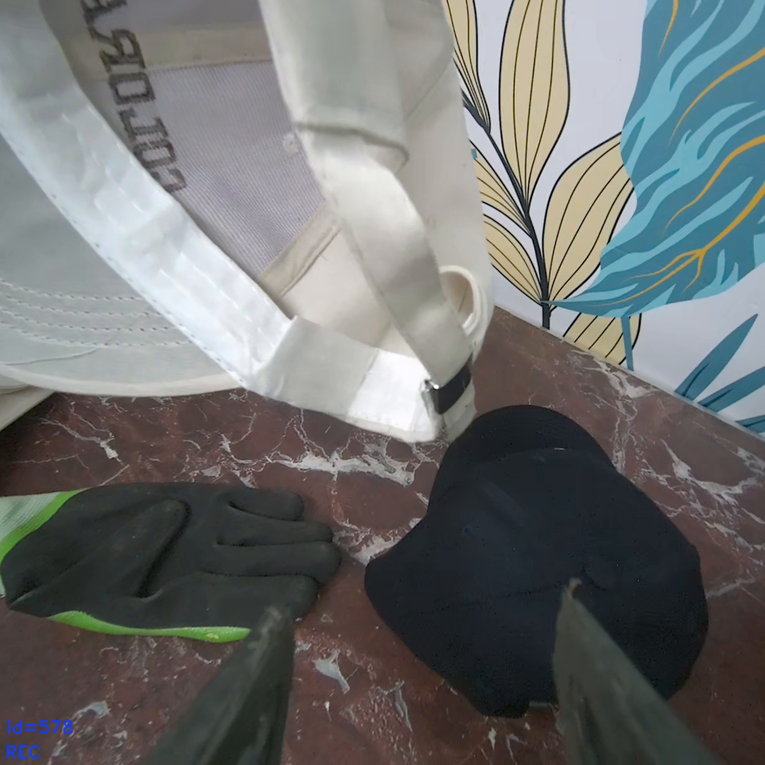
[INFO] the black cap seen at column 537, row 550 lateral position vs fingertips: right 5.4 cm
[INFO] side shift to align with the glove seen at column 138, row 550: left 18.3 cm
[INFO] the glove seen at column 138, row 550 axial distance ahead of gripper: 13.5 cm
